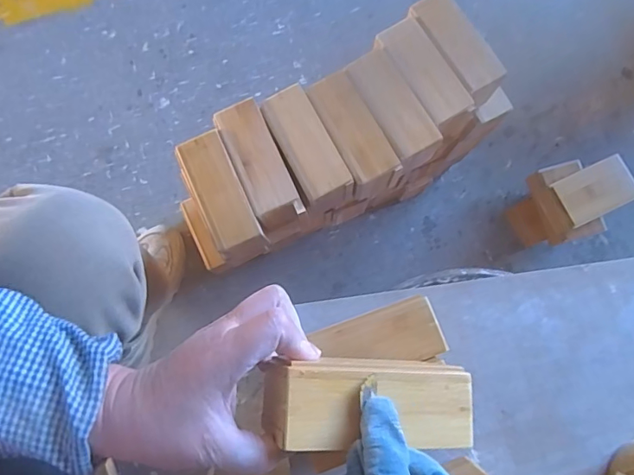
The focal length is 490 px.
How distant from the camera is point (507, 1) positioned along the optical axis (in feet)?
3.251

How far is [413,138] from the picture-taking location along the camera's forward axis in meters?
0.525

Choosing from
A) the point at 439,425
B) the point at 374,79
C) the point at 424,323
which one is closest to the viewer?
the point at 439,425

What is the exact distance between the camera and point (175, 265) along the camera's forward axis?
83.6 cm

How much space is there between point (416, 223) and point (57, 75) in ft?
2.414

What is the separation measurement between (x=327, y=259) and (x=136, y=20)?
602mm

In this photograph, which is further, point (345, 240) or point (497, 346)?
point (345, 240)

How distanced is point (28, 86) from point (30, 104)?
3.8 cm

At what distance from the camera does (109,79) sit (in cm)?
93.1

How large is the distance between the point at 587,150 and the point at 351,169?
0.623 metres

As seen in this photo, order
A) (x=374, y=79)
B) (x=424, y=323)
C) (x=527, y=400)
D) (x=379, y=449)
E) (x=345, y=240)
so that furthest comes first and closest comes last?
(x=345, y=240) > (x=374, y=79) > (x=527, y=400) > (x=424, y=323) > (x=379, y=449)

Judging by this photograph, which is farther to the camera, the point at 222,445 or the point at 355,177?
the point at 355,177

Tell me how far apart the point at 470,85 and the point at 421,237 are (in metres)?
0.394

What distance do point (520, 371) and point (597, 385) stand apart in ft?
0.243

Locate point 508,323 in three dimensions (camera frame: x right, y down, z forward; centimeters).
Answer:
(18.7, 8.4, 49.1)

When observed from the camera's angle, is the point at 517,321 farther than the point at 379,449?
Yes

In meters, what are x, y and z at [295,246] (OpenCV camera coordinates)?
(-0.039, 0.015, 0.872)

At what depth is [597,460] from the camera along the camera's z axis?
0.469 m

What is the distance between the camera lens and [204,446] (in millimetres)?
292

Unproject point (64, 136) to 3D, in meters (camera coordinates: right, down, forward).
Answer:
(-0.469, -0.189, 0.901)

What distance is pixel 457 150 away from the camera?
0.747 meters

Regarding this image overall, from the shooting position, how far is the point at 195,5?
0.957m

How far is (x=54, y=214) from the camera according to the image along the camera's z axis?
14.44 inches
